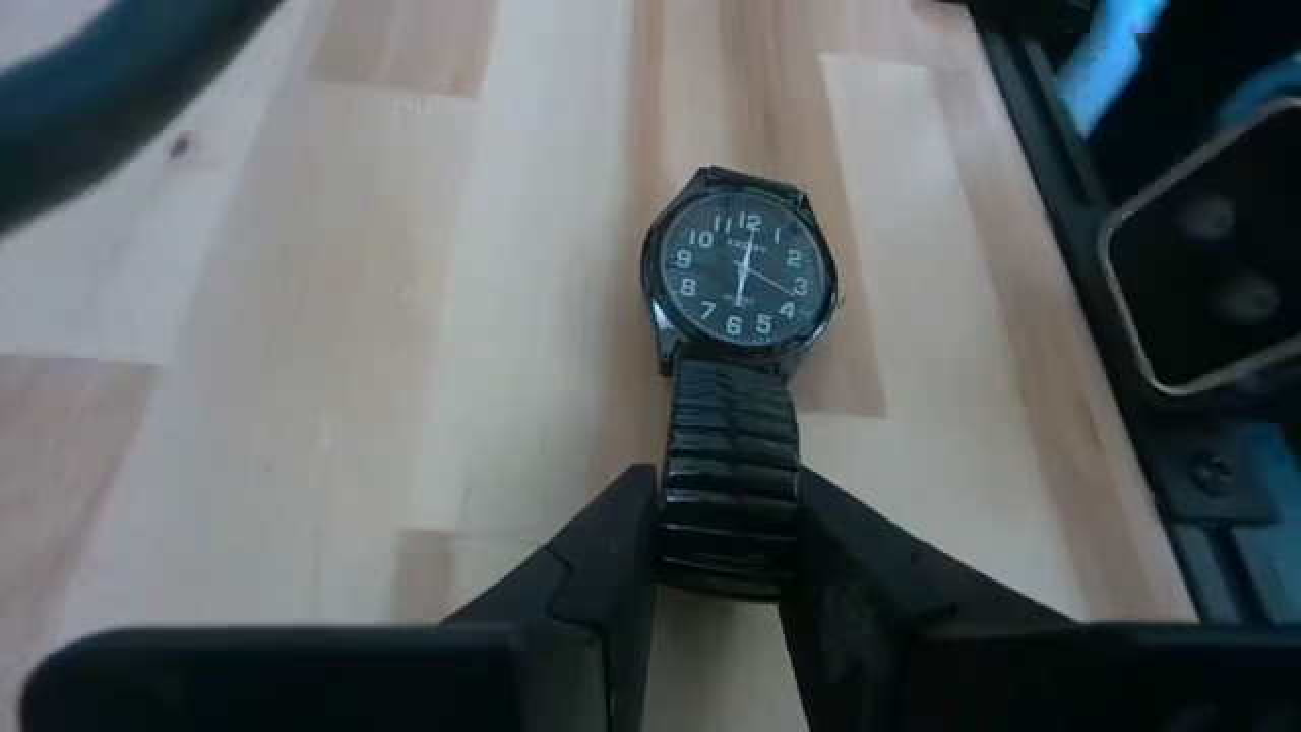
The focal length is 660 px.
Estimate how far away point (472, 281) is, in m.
0.13
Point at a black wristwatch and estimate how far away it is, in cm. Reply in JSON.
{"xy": [738, 267], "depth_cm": 11.8}
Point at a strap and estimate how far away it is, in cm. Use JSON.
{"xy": [728, 480], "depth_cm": 9.1}
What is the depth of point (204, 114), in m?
0.14
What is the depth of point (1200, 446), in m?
0.13
